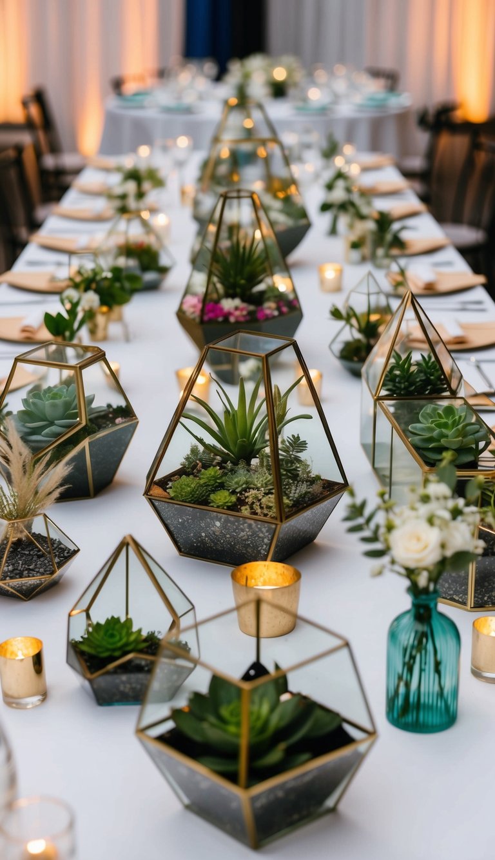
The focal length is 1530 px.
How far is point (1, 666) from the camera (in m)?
1.411
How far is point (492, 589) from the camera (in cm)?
155.0
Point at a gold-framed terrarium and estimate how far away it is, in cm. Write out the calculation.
Location: (260, 727)
Opposite edges: (164, 777), (358, 675)
Apparent size = √((358 − 164)² + (777 − 675)²) = 219 px
Actual size ≈ 18.1 cm
Distance = focal length × actual size / apparent size = 1530 × 18.1 / 219 = 126.5 cm
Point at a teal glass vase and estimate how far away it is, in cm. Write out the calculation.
Location: (423, 668)
Opposite edges: (421, 731), (423, 595)
Apparent size = √((423 − 421)² + (731 − 595)²) = 136 px
Actual size ≈ 12.1 cm
Distance = focal length × actual size / apparent size = 1530 × 12.1 / 136 = 136.1 cm
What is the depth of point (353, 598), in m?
1.585
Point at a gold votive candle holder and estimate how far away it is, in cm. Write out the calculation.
Location: (271, 594)
Opposite edges: (262, 562), (270, 637)
Apparent size = √((270 − 262)² + (637 − 562)²) = 75 px
Actual size ≈ 7.4 cm
Distance = focal length × actual size / apparent size = 1530 × 7.4 / 75 = 151.0 cm
